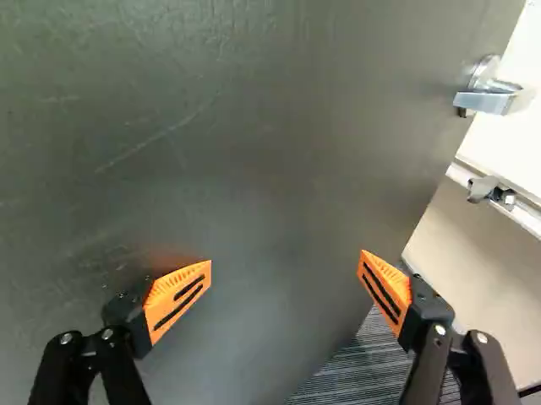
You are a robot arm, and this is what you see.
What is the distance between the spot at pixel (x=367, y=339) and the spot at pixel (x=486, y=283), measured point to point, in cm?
54.8
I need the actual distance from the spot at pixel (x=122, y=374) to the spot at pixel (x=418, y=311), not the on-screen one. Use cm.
14.6
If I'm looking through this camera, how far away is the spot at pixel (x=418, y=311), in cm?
10.9
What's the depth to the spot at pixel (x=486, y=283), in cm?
80.4
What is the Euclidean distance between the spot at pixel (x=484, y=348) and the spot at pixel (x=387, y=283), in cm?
5.2
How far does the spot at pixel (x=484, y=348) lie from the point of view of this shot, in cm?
9.1
